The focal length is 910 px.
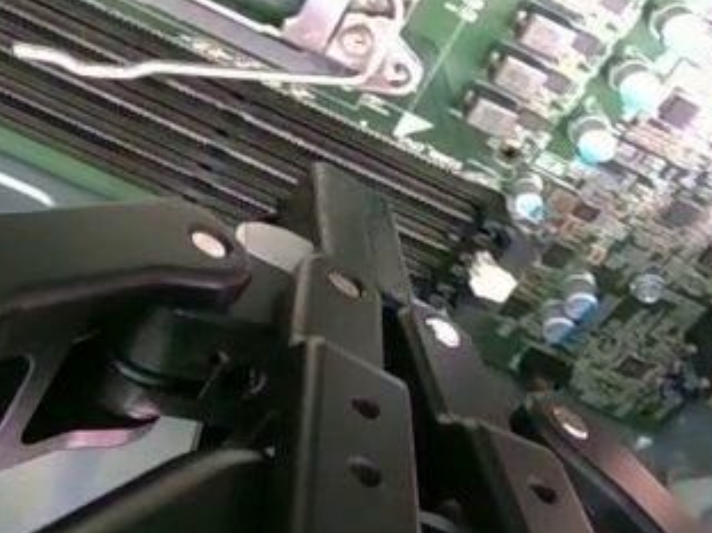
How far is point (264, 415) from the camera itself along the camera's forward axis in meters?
0.103

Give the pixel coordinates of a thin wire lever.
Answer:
(202,67)

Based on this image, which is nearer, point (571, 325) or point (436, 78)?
point (436, 78)

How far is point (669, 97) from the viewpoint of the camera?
206 mm

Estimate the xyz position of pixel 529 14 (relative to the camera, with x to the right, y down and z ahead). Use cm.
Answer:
(3.6, -5.2, 19.2)

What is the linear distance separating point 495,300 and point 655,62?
63 millimetres

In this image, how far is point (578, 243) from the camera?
22.9 cm

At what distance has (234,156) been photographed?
0.712ft

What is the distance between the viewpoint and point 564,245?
0.230 m

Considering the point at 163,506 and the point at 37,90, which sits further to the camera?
the point at 37,90

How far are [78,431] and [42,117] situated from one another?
127mm

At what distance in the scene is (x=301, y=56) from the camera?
0.662 feet

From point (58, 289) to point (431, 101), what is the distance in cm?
13.2

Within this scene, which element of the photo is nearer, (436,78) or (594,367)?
(436,78)

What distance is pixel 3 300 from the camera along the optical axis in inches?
3.37

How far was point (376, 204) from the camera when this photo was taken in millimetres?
160

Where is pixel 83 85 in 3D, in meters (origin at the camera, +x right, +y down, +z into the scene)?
(-0.064, -0.042, 0.207)

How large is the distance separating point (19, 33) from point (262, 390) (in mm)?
129
